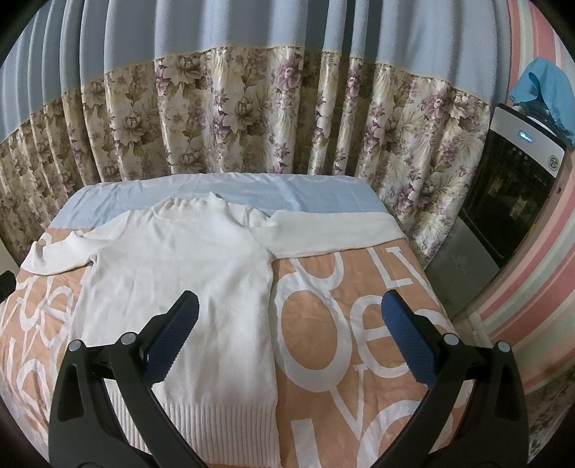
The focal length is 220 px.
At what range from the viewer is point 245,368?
23.9 centimetres

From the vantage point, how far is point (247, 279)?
348 mm

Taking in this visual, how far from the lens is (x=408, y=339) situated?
0.076 metres

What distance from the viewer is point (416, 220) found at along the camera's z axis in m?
0.859

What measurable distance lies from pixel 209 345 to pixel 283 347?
0.332 feet

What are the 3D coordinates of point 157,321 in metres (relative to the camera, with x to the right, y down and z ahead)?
(-0.056, 0.039, 0.077)

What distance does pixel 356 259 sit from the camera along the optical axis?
0.412 m

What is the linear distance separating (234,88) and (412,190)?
0.712 metres

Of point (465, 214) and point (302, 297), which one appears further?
point (465, 214)

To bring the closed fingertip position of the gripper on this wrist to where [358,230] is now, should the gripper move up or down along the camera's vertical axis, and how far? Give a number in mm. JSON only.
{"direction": "up", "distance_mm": 35}

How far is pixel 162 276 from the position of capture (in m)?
0.336

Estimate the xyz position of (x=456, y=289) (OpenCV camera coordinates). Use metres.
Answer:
(0.754, 0.268, 0.756)

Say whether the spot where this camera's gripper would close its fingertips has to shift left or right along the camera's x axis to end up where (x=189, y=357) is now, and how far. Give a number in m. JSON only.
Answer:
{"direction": "left", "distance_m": 0.133}

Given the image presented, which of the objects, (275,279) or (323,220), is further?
(323,220)

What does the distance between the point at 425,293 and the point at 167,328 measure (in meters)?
0.423

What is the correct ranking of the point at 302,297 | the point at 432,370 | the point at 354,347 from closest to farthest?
the point at 432,370
the point at 354,347
the point at 302,297

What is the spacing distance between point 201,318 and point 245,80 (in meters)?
0.715

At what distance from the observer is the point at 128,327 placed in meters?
0.252

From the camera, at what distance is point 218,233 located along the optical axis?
1.386 feet

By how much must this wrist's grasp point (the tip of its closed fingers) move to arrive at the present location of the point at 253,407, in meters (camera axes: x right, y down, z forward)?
(-0.043, 0.177, 0.073)

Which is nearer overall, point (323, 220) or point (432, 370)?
point (432, 370)

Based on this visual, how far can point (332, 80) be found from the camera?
578 mm

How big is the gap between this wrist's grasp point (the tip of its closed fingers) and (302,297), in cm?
22.3

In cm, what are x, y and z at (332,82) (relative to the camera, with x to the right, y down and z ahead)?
(14.3, -46.9, 58.6)

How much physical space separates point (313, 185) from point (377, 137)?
1.080ft

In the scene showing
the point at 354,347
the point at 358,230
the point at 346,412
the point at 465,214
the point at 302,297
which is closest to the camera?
the point at 346,412

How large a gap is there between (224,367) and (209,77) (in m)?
0.808
